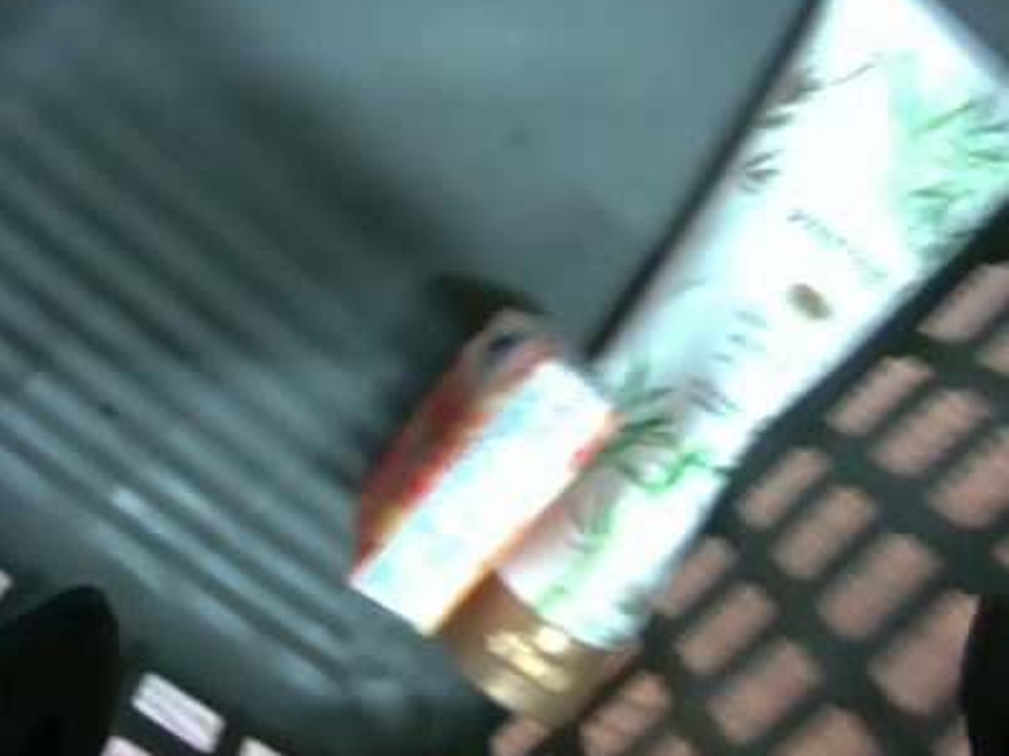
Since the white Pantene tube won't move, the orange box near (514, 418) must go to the right in the image to meet it.
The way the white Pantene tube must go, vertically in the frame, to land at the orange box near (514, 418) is down.
